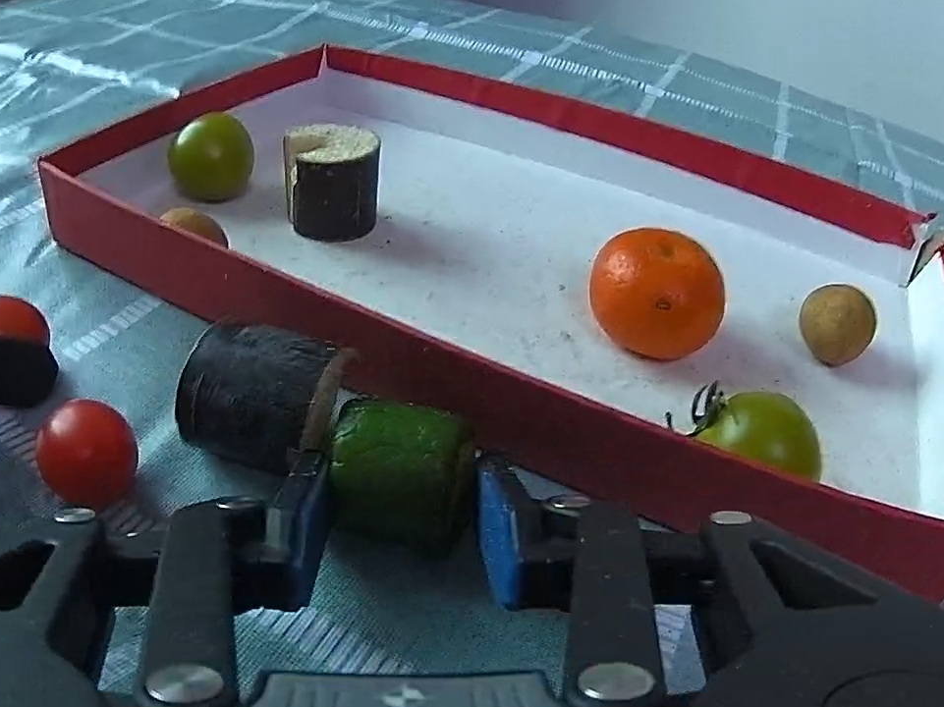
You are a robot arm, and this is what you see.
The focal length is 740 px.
[request] Would a robot that believes the small brown fruit near x=838, y=322 is further right than the dark cut cylinder near x=330, y=162 in this view be mistaken?
[reply] no
[request] Does nudging the small brown fruit near x=838, y=322 toward the right edge of the picture mean closing in on the dark cut cylinder near x=330, y=162 sideways?
[reply] no
[request] The green tomato near x=210, y=153 would linger in the frame longest under a pan in which direction, left or right?
[reply] left
[request] Going from the top of the image toward the bottom, which do you get to later: the small brown fruit near x=838, y=322 or the dark cut cylinder near x=330, y=162?
[reply] the small brown fruit
[request] If y counts upward from the bottom of the image, does max(y of the small brown fruit near x=838, y=322, y of the dark cut cylinder near x=330, y=162) equal the y of the small brown fruit near x=838, y=322?
[reply] no
